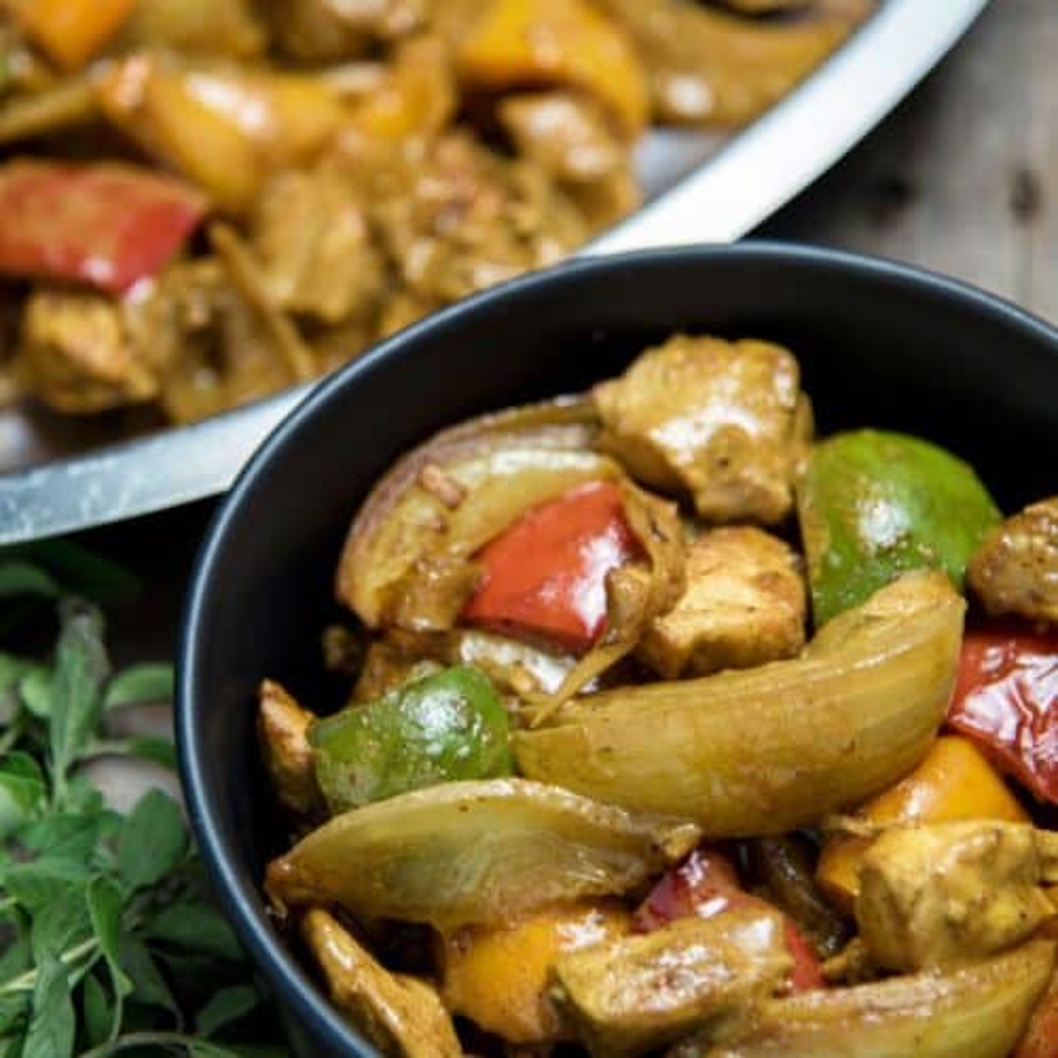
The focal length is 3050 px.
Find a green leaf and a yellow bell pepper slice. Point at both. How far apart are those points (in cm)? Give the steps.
Green leaf: at (77, 686), depth ≈ 50.0 cm
Yellow bell pepper slice: at (921, 803), depth ≈ 39.1 cm
Difference in the image plane ≈ 12.5 cm
Depth difference = 50.0 − 39.1 = 10.9 cm
Straight-line distance = √(difference in the image plane² + depth difference²) = √(12.5² + 10.9²) = 16.6 cm
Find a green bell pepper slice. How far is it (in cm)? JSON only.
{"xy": [413, 739], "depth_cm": 39.2}
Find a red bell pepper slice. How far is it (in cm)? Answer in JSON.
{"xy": [718, 898], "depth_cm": 38.8}
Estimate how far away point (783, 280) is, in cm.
43.4
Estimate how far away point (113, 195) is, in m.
0.600
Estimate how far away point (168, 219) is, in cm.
59.8
